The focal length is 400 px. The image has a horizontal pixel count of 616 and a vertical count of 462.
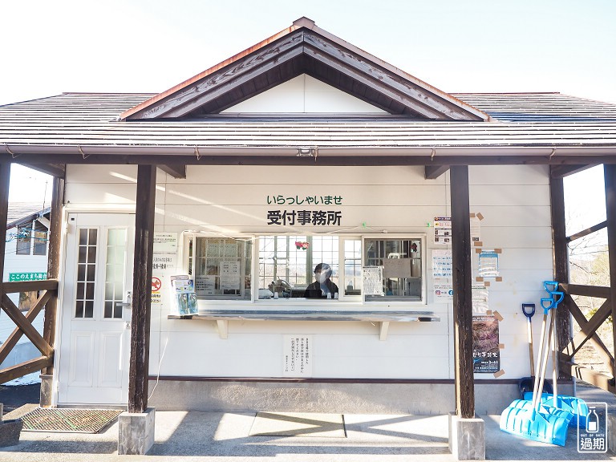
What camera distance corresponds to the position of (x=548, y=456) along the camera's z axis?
13.3ft

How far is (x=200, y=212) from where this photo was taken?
5406 millimetres

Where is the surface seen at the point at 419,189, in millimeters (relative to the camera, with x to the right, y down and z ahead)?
(1487, -553, 5387)

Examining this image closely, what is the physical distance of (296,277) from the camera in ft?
17.7

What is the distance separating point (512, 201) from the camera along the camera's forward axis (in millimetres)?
5387

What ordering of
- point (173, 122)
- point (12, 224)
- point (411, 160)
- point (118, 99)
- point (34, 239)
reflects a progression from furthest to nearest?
1. point (34, 239)
2. point (12, 224)
3. point (118, 99)
4. point (173, 122)
5. point (411, 160)

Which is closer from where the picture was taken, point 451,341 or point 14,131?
point 14,131

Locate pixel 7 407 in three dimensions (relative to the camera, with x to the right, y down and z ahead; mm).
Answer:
(-3961, 2332, 5305)

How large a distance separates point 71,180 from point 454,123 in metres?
4.98

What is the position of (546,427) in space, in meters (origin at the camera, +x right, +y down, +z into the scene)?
(2.62, 2.15, 4.42)

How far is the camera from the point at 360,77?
4.86 metres

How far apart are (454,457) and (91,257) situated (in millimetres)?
4980

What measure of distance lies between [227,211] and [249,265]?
30.8 inches

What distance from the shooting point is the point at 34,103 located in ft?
19.2

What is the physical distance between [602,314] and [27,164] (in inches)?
263

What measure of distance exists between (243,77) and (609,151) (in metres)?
3.96

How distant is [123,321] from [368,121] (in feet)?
13.5

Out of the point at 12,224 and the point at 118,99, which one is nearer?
the point at 118,99

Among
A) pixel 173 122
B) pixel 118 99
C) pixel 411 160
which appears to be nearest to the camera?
pixel 411 160

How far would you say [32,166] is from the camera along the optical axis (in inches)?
188

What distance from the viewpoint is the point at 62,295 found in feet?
17.4

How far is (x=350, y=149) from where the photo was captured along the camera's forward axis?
3836 mm

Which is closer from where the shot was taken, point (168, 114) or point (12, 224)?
point (168, 114)
